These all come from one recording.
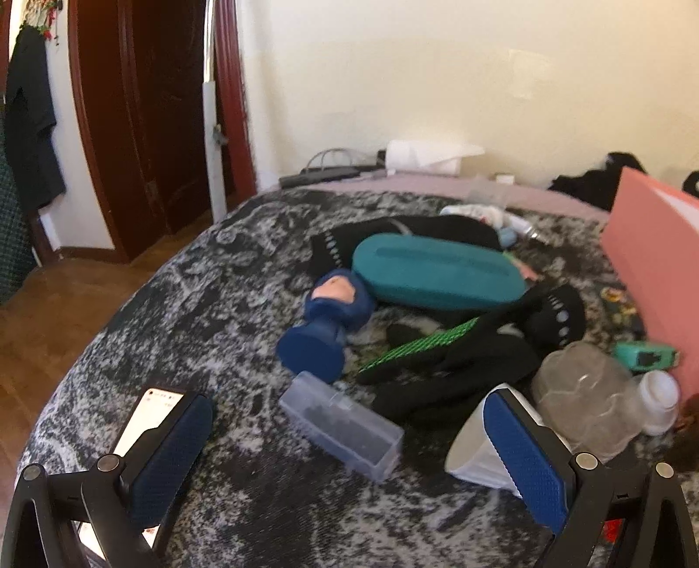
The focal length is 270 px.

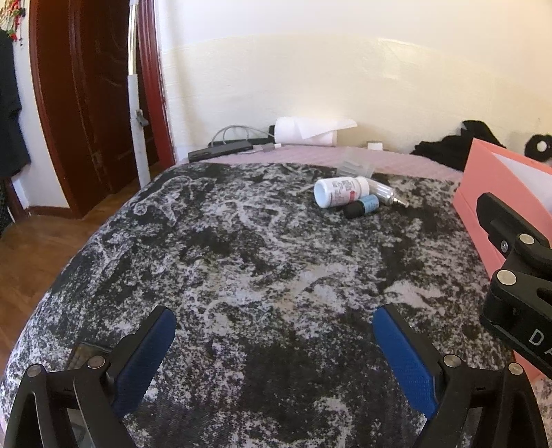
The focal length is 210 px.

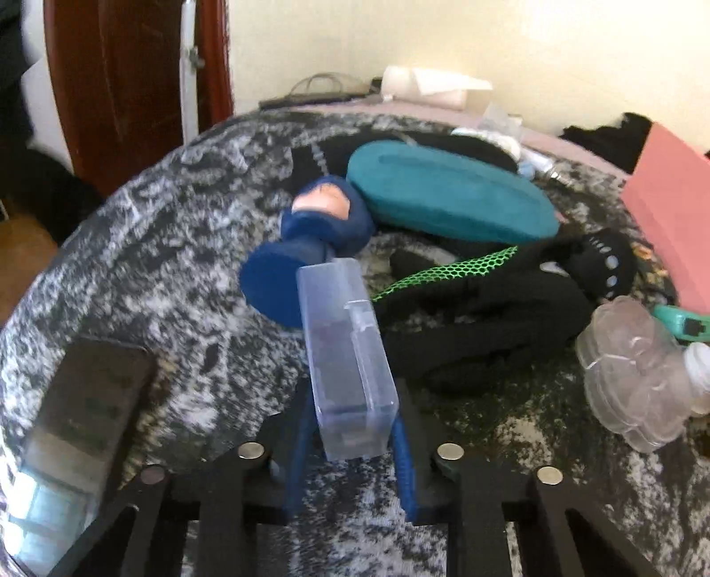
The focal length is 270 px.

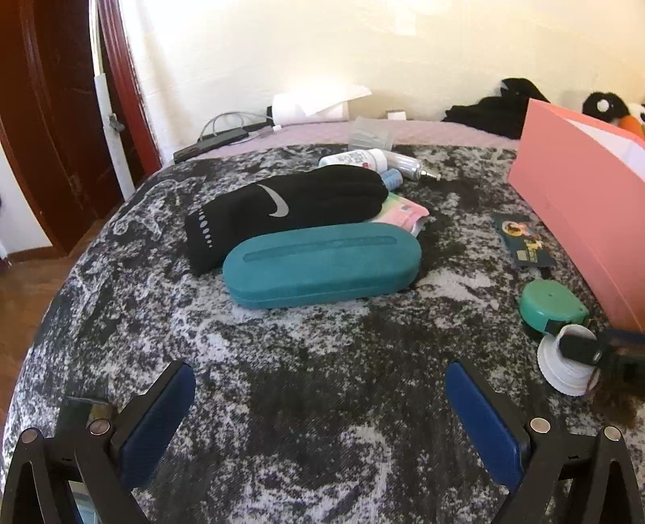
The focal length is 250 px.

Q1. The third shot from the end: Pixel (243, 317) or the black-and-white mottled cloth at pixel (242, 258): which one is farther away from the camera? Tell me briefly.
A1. It's the black-and-white mottled cloth at pixel (242, 258).

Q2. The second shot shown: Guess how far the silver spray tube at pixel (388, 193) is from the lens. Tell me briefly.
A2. Its depth is about 13.1 in.

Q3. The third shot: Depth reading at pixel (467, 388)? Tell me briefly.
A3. 5.2 in or so.

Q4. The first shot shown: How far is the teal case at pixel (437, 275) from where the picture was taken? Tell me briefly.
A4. Around 10.0 in.

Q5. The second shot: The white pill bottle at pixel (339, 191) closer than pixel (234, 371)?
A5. No

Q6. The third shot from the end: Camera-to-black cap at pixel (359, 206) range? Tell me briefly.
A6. It's roughly 12.7 in from the lens.

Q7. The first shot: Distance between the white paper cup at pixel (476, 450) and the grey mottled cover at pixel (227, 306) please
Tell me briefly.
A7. It's about 10.1 in.

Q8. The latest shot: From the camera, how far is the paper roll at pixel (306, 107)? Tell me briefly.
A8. Depth: 19.6 in.

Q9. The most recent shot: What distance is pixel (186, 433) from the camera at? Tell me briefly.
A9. I'd say 6.0 in.

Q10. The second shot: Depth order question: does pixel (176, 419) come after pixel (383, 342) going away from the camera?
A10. Yes

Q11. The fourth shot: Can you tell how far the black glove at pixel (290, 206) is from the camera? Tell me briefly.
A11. It's roughly 10.4 in from the lens.

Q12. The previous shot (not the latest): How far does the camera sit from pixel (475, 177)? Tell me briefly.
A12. It's roughly 7.5 in from the lens.

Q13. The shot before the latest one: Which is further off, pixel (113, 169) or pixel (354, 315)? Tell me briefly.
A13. My answer is pixel (113, 169).

